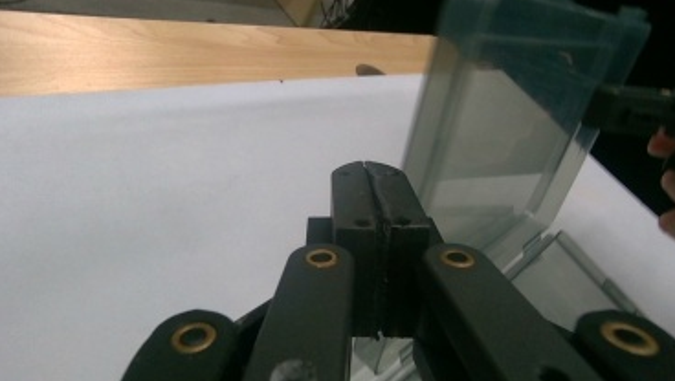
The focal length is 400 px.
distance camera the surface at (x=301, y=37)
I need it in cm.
around 41.4 cm
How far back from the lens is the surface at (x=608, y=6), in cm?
around 88.2 cm
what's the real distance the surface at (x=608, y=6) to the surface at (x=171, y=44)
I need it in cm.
around 96.3 cm
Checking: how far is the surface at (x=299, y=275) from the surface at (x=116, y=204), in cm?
around 15.0 cm
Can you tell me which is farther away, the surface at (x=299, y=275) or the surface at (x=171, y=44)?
the surface at (x=171, y=44)
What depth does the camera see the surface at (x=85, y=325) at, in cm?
around 14.7 cm
